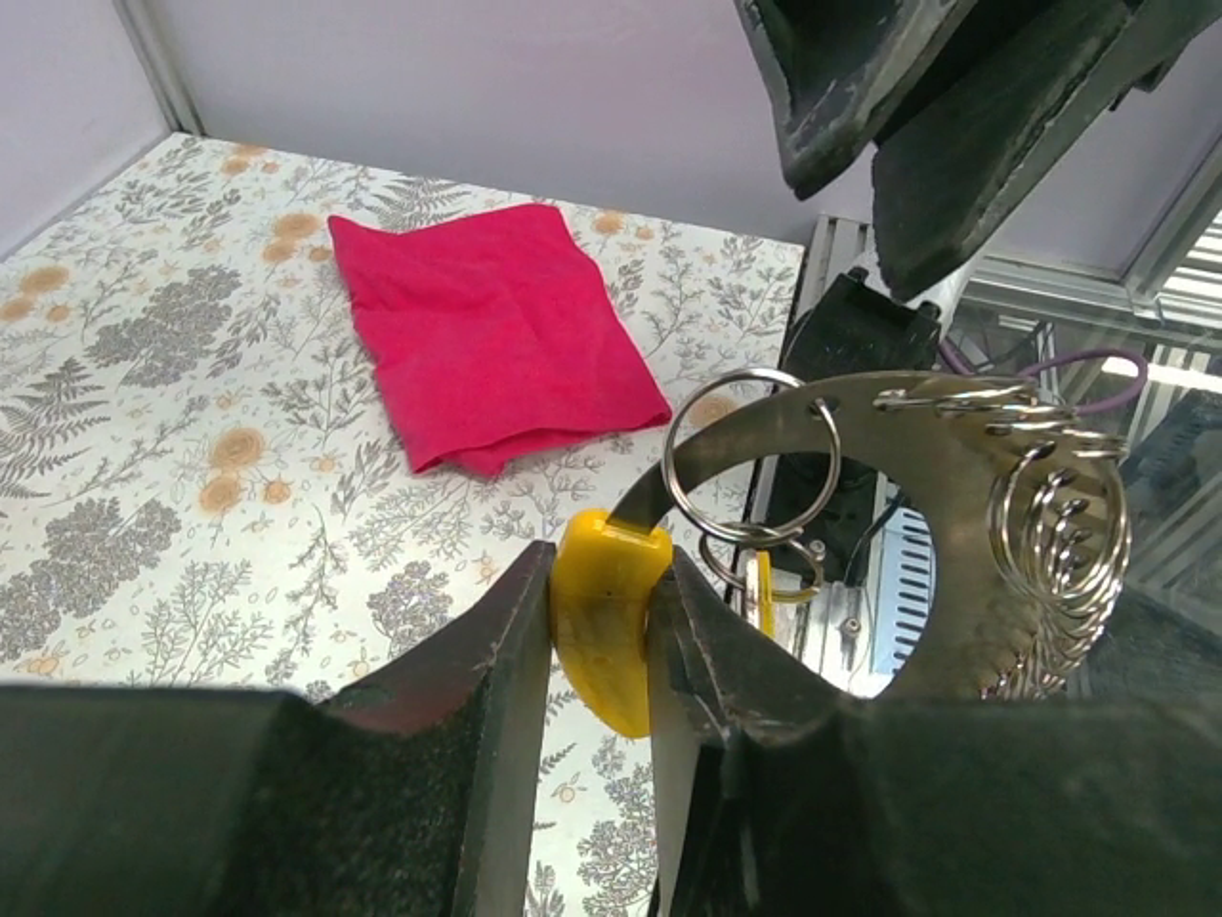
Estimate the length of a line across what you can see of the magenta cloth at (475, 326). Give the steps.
True size ≈ 20.1 cm
Edges: (372, 358), (604, 287)
Apparent size = √((604 − 372)² + (358 − 287)²) = 243 px
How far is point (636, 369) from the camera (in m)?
0.578
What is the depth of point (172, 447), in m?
0.541
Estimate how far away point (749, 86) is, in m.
0.662
